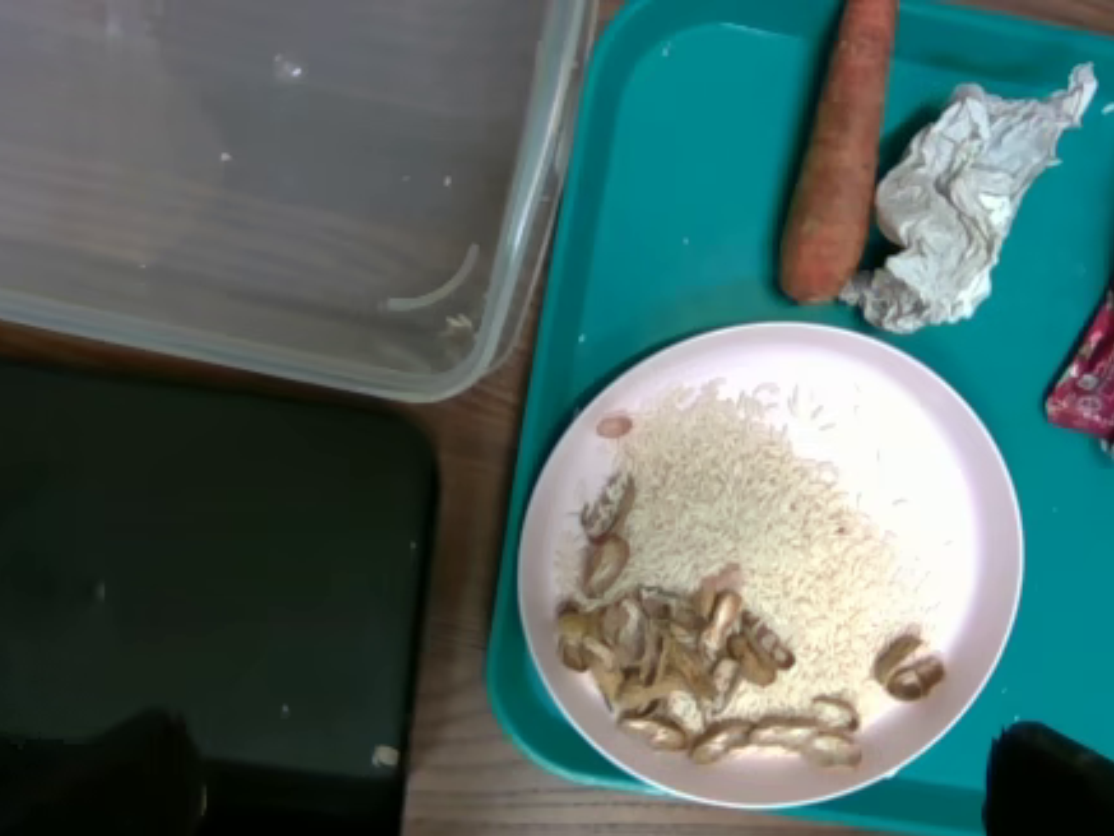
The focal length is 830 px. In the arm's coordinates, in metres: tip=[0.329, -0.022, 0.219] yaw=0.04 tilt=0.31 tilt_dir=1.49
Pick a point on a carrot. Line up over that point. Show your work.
Carrot: at (829, 217)
Where the gripper would land: (571, 464)
Error right in the picture ≈ 0.085 m
Error up in the picture ≈ 0.087 m
Picture right, in the arm's axes = (cos(yaw), sin(yaw)) = (cos(0.04), sin(0.04)) = (0.999, 0.040)
Picture up, in the arm's axes = (-sin(yaw), cos(yaw)) = (-0.040, 0.999)
Move = error right × picture right + error up × picture up = 0.085 × (0.999, 0.040) + 0.087 × (-0.040, 0.999) = (0.081, 0.090) m
New position = tip + move = (0.329, -0.022) + (0.081, 0.090) = (0.410, 0.068) m
Length of the move = √(0.081² + 0.090²) = 0.121 m
Lined up before the move (within 0.02 m)? 0.121 ≥ 0.02, so no
